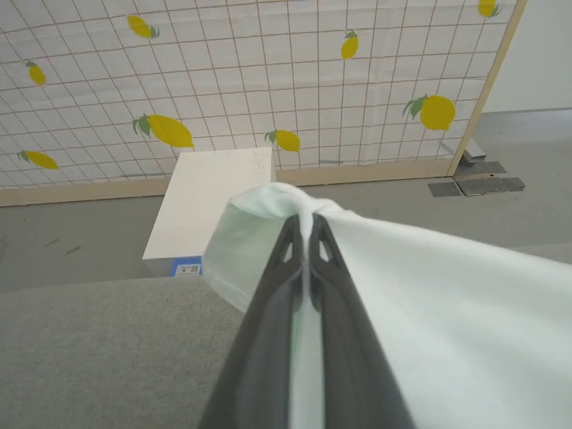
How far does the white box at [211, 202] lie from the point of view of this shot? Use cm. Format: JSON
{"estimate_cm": 56.5}

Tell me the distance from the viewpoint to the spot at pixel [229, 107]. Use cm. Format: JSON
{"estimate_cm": 57.7}

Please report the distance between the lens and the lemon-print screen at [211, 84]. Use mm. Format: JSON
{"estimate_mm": 540}

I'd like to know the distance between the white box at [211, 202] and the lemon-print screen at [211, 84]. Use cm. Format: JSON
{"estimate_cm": 22.1}

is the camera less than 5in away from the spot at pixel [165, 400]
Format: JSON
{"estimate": false}

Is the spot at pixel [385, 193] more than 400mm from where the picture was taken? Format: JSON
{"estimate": true}

